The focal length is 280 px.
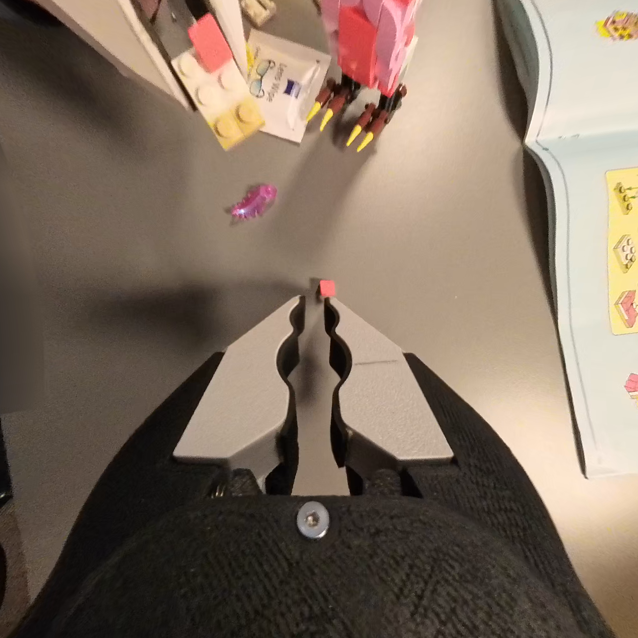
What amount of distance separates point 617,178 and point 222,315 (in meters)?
0.229

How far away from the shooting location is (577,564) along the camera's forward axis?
0.495 ft

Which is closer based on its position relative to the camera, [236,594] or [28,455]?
[236,594]

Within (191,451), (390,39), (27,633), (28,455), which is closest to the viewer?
(27,633)

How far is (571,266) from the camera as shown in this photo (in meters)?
0.158

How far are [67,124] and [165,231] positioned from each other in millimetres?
87

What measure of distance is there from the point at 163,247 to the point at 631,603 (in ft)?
1.054

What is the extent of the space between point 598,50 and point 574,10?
2.7 centimetres

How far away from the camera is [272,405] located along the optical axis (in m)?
0.076

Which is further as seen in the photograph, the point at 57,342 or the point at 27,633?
the point at 57,342

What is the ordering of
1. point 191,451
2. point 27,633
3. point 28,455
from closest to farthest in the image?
1. point 27,633
2. point 191,451
3. point 28,455

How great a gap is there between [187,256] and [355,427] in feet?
0.455

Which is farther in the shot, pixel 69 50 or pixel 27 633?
pixel 69 50

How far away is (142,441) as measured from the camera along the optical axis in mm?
67

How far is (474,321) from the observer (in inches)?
6.34

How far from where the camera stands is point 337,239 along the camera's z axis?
163 millimetres

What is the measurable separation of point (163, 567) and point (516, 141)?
238mm

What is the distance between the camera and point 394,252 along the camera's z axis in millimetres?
163

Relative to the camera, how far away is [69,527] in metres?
0.147

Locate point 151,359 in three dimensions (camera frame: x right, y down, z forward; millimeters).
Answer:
(-93, 23, 155)

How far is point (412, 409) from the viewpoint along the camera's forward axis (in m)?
0.075

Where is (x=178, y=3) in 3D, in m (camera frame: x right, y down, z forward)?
(-0.056, -0.126, 0.115)

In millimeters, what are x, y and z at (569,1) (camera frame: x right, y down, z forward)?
(140, -176, 162)
